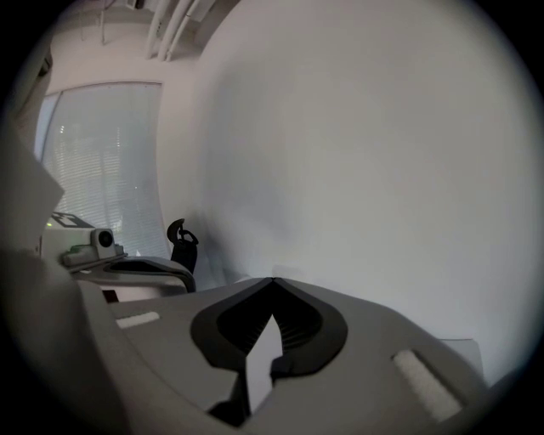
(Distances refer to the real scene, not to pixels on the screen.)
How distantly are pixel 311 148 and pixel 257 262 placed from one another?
452mm

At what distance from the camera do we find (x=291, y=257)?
1.248 ft

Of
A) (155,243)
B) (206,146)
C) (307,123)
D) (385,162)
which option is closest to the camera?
(385,162)

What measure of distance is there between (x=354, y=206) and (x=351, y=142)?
126 millimetres

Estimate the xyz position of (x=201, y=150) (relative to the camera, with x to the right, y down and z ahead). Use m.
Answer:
(-0.465, -0.413, 0.714)

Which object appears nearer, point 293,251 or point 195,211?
point 293,251

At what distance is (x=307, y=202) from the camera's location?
0.307 metres

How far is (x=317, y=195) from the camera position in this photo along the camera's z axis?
0.284m

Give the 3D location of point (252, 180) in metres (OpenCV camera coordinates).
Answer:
(-0.072, -0.117, 0.428)

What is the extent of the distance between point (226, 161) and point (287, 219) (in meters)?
0.385

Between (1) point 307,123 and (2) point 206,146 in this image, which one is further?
(2) point 206,146

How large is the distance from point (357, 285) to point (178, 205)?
115.7 cm

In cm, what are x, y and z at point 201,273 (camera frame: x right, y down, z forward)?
(-63.7, 53.1, 100.3)

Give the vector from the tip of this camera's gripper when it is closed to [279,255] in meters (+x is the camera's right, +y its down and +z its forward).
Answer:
(0.027, 0.082, 0.308)

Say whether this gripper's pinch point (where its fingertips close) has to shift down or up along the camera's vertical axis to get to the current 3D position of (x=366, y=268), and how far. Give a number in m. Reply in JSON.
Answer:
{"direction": "down", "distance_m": 0.065}

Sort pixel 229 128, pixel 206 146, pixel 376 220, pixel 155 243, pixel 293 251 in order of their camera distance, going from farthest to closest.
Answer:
pixel 155 243 → pixel 206 146 → pixel 229 128 → pixel 293 251 → pixel 376 220

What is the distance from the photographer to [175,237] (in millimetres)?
636

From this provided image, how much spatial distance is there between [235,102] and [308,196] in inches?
18.78

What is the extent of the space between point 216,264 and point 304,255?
2.745 ft

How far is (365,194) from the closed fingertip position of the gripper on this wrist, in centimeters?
23.2

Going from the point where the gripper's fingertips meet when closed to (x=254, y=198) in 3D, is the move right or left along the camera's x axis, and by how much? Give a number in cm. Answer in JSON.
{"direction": "left", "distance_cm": 5.7}

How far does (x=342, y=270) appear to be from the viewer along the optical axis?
0.907 feet

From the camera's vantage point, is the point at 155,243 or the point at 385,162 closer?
the point at 385,162

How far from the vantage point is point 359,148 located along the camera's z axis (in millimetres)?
199

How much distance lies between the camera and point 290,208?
345mm

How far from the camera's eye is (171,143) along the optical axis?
2.611 feet

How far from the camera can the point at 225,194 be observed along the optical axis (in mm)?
579
